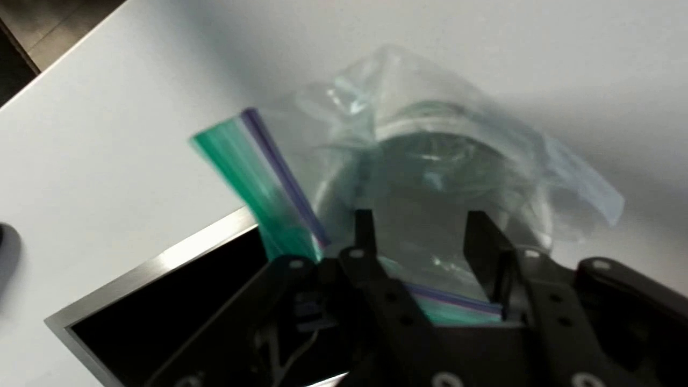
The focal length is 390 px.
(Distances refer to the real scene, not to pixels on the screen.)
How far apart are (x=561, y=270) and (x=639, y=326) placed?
2.6 cm

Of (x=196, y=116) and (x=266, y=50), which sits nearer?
(x=266, y=50)

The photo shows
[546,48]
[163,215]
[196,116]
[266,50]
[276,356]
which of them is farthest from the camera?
[163,215]

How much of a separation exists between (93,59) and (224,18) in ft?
0.329

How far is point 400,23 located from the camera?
0.234m

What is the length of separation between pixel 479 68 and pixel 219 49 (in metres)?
0.164

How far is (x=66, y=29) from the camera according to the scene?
1.128 meters

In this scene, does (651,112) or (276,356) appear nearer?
(276,356)

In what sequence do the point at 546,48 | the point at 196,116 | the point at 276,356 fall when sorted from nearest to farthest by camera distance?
the point at 276,356 → the point at 546,48 → the point at 196,116

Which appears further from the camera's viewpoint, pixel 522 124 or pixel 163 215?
pixel 163 215

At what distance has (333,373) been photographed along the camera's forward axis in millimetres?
340

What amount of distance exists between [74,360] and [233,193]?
10.25 inches

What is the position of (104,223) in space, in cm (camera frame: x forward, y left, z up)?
(31.8, 19.6, -2.3)

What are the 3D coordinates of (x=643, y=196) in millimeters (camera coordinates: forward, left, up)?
(252, -189, -1)

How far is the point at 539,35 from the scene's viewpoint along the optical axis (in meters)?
0.227

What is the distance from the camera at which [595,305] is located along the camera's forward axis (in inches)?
4.51

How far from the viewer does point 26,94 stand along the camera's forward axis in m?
0.285

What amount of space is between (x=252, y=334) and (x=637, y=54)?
0.836 ft

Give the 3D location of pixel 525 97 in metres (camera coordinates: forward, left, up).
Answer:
(0.240, -0.108, 0.060)

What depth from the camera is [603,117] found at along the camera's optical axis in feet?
0.782

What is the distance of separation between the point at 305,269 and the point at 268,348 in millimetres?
27

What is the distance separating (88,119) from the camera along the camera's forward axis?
28.5 cm

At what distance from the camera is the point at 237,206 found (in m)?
0.295
